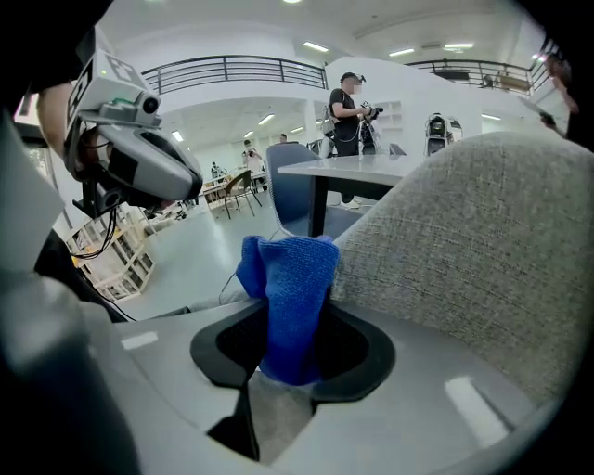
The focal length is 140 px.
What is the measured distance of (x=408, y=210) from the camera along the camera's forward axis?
0.07m

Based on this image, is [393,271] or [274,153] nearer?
[393,271]

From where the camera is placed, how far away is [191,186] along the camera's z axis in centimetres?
9.0

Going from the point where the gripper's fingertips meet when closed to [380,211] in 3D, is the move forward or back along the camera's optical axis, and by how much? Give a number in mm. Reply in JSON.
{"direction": "back", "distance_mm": 22}

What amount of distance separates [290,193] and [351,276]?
0.61 metres

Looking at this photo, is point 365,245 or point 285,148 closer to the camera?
point 365,245

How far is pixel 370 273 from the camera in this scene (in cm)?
8.2

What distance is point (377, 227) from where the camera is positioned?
0.272ft

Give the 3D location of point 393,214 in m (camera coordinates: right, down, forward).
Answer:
(0.060, -0.012, 0.077)

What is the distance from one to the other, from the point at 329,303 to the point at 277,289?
36mm

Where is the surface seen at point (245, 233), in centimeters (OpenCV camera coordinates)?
(-64.1, -0.2, 168.4)

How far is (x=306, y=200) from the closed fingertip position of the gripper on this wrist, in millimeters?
679

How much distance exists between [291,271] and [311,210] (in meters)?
0.29

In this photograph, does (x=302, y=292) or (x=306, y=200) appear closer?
(x=302, y=292)

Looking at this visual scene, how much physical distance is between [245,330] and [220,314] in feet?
0.06

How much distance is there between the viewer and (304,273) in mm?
87

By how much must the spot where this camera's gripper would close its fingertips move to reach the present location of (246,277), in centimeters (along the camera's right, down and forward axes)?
(-3.4, -1.7, 0.2)

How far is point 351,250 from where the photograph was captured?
0.09 meters

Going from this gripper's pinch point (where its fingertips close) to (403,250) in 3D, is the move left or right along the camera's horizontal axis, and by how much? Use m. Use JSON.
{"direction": "right", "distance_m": 0.072}

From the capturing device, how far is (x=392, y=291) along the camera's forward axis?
0.07 meters

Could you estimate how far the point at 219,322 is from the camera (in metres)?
0.06

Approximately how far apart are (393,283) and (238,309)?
3.96 inches

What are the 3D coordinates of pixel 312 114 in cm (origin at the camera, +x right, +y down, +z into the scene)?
(40.6, -317.8, 307.5)

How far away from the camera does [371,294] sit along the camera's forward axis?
8.4 centimetres
